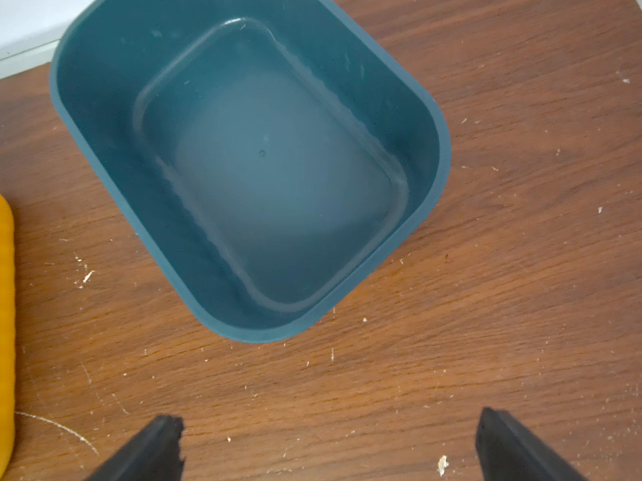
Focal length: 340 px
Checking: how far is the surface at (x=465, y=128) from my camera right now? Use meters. around 0.248 m
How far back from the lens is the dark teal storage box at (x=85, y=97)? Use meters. around 0.234 m
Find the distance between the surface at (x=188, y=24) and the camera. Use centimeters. around 26.0 cm
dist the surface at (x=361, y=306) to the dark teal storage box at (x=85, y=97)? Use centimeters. around 23.6 cm
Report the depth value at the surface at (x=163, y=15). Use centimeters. around 24.4 cm
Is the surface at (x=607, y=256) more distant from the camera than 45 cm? no
